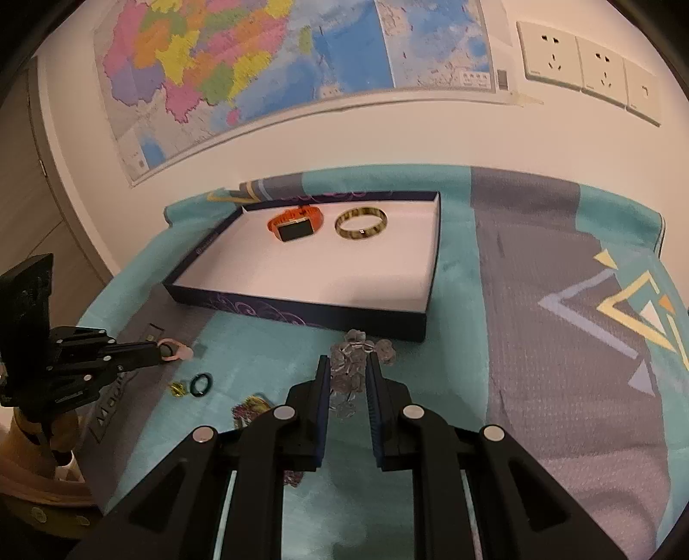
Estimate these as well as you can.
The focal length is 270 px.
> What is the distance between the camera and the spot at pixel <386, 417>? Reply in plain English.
From the lens, the spot at pixel <386, 417> is about 7.8 centimetres away.
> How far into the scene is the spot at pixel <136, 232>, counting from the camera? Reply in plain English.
The estimated depth of the spot at pixel <136, 232> from the camera is 73.3 centimetres.
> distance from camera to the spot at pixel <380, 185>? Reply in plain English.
Relative to the camera, the spot at pixel <380, 185> sits at a depth of 35.3 centimetres.
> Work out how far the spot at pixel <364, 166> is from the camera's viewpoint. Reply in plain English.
The camera depth at the spot at pixel <364, 166> is 35.6 centimetres.
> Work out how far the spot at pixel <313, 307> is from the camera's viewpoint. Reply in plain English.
The distance between the lens and the spot at pixel <313, 307> is 19.0 centimetres.
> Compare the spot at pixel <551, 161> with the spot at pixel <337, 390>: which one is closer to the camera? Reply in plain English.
Between the spot at pixel <551, 161> and the spot at pixel <337, 390>, the one more in the foreground is the spot at pixel <337, 390>.
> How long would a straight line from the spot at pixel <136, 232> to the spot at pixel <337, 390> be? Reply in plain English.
Measured in 3D, the distance from the spot at pixel <136, 232> to the spot at pixel <337, 390> is 102.7 centimetres.
